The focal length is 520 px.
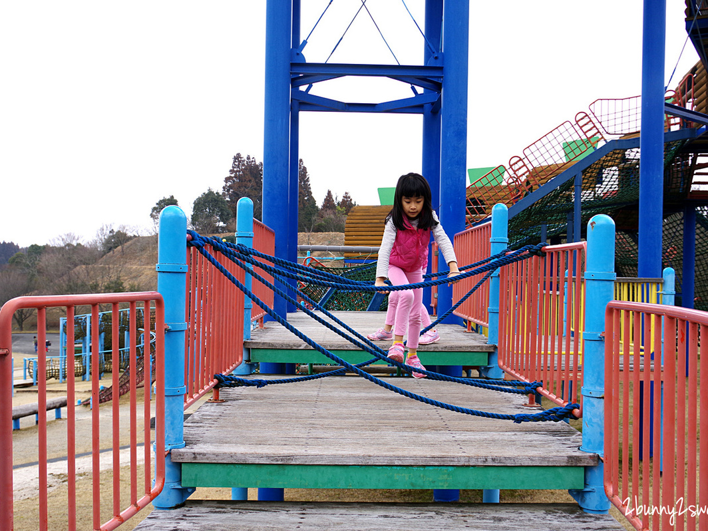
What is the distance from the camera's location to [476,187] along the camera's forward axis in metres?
16.2

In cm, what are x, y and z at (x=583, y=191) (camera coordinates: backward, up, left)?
(-1715, 242, -749)

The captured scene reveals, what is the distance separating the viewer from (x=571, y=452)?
273cm

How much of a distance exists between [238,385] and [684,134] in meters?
16.0

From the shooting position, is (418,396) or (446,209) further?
(446,209)

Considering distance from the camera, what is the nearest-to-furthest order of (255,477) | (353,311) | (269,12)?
(255,477) → (269,12) → (353,311)

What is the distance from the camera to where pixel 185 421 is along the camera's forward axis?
315 cm

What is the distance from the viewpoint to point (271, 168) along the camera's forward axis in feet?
22.3

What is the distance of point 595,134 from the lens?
15.9 m

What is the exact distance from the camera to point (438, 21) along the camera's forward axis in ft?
29.1

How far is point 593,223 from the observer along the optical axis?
275cm

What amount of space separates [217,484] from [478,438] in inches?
56.6

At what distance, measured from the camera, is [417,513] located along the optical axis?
8.42 ft

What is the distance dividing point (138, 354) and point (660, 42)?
2385 cm

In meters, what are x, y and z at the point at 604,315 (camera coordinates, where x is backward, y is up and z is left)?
(-2.69, -0.26, -1.28)

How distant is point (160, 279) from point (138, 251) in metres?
73.0

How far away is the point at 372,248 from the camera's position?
17880 mm

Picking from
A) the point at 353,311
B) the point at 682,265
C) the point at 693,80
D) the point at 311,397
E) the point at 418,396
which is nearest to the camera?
the point at 418,396

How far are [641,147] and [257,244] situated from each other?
8.86m

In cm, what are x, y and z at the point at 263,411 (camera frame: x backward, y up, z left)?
(-347, -97, 60)

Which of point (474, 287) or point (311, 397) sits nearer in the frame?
point (311, 397)

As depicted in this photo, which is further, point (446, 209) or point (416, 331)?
point (446, 209)

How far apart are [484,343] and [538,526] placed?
8.11ft
